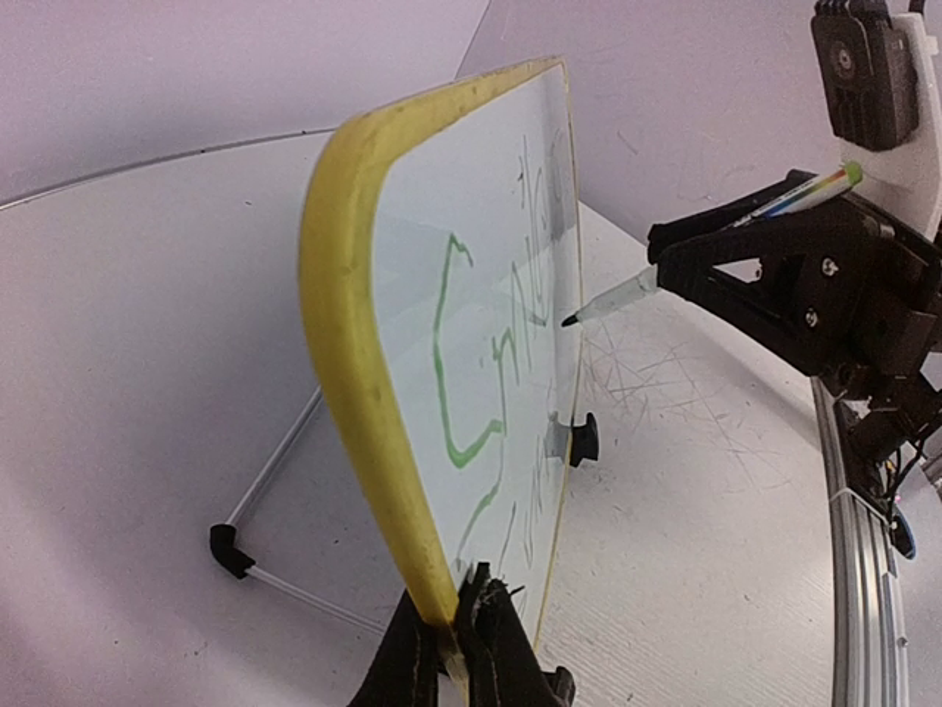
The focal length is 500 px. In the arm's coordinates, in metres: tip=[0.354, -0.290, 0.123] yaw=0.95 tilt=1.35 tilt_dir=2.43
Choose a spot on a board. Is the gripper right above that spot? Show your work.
Board: pixel (439, 276)
Where the gripper would land: (459, 598)
Error right in the picture ~ -0.025 m
Error up in the picture ~ 0.024 m
Picture right, in the arm's axes = (cos(yaw), sin(yaw)) = (cos(0.95), sin(0.95)) = (0.582, 0.813)
Picture up, in the arm's axes = (-sin(yaw), cos(yaw)) = (-0.813, 0.582)
Move = error right * picture right + error up * picture up = -0.025 * (0.582, 0.813) + 0.024 * (-0.813, 0.582) = (-0.034, -0.006) m
Goal = tip + move = (0.354, -0.290) + (-0.034, -0.006) = (0.320, -0.296) m
Length of the move = sqrt((-0.034)**2 + (-0.006)**2) = 0.035 m
Lined up (within 0.02 m)? 0.035 >= 0.02, so no
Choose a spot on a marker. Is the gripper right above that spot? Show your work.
Marker: pixel (816, 190)
Where the gripper would land: (459, 598)
Error right in the picture ~ 0.107 m
Error up in the picture ~ 0.112 m
Picture right, in the arm's axes = (cos(yaw), sin(yaw)) = (cos(0.95), sin(0.95)) = (0.582, 0.813)
Picture up, in the arm's axes = (-sin(yaw), cos(yaw)) = (-0.813, 0.582)
Move = error right * picture right + error up * picture up = 0.107 * (0.582, 0.813) + 0.112 * (-0.813, 0.582) = (-0.029, 0.152) m
Goal = tip + move = (0.354, -0.290) + (-0.029, 0.152) = (0.325, -0.138) m
Length of the move = sqrt((-0.029)**2 + 0.152**2) = 0.155 m
Lined up (within 0.02 m)? 0.155 >= 0.02, so no
